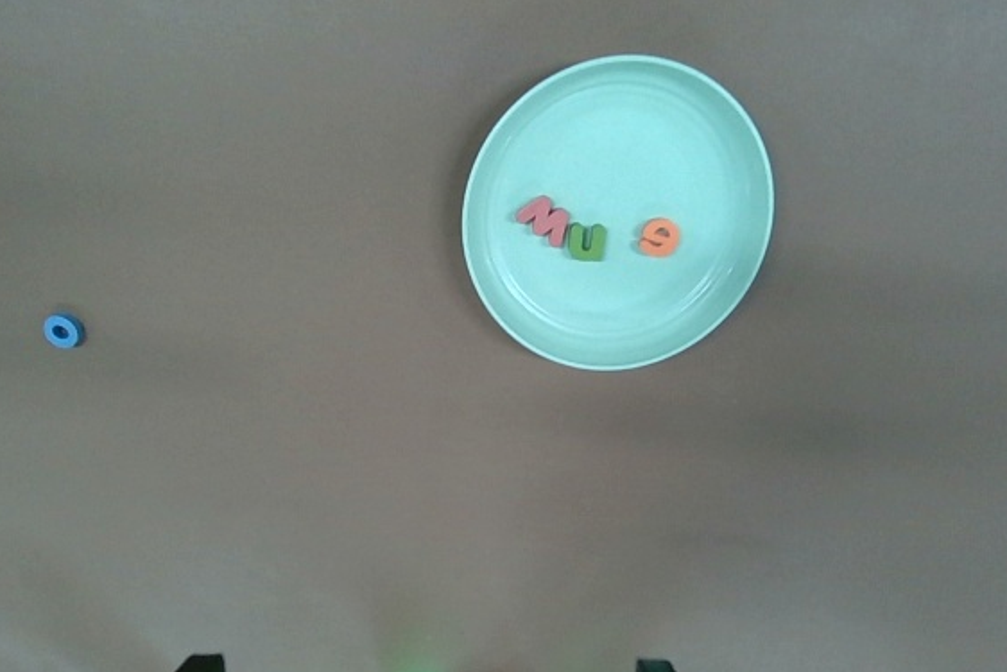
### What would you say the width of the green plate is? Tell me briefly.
I'd estimate 197 millimeters.

